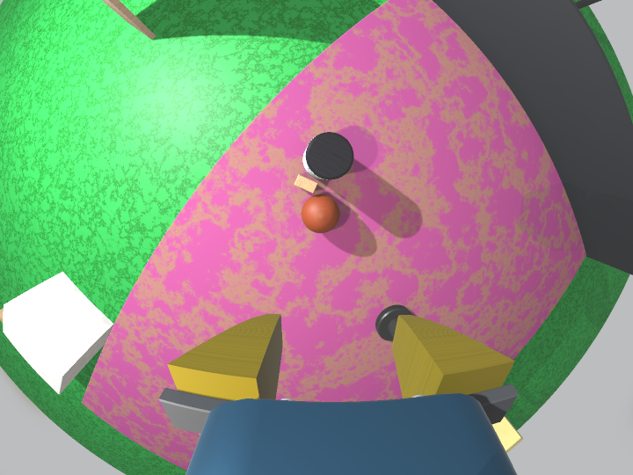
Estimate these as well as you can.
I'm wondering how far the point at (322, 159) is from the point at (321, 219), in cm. 10.5
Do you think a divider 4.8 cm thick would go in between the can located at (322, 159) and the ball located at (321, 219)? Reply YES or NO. NO
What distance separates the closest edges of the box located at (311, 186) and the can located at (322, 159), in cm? 0.8
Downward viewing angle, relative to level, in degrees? 76
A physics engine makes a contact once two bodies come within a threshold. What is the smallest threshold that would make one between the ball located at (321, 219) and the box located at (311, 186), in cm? 0.6
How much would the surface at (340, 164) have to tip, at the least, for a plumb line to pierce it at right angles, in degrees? 0
